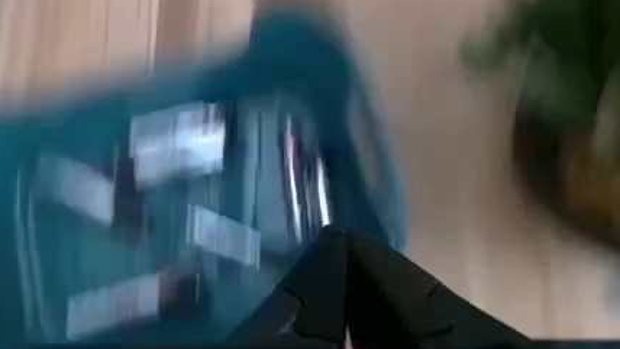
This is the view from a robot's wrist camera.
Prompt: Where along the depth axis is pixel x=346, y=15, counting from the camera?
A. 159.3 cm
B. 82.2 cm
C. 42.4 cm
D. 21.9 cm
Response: D.

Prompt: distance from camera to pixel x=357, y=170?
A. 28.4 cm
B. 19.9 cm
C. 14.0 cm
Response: B.

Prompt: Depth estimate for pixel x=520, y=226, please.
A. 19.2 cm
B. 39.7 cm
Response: A.

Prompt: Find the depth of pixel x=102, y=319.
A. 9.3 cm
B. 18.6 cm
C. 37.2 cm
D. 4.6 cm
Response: B.

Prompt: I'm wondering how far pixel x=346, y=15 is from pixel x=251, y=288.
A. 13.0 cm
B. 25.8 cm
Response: A.

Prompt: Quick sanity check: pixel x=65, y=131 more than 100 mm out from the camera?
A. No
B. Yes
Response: B.

